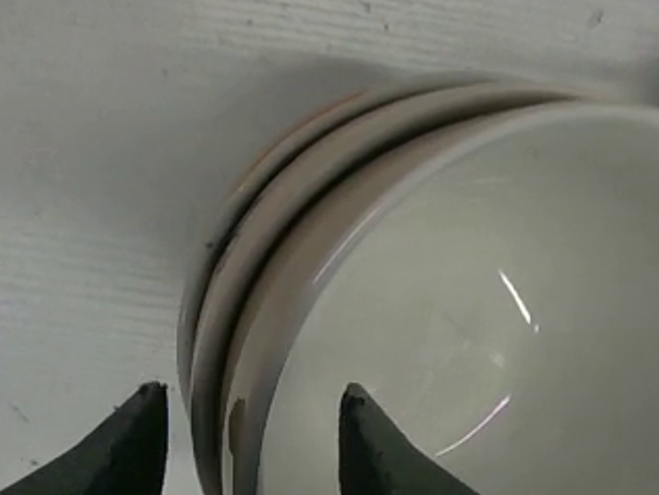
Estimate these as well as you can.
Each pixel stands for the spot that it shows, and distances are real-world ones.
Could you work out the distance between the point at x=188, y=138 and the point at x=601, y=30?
118 mm

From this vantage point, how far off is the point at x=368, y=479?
102 mm

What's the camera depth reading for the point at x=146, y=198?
219 mm

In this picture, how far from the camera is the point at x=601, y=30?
233 mm

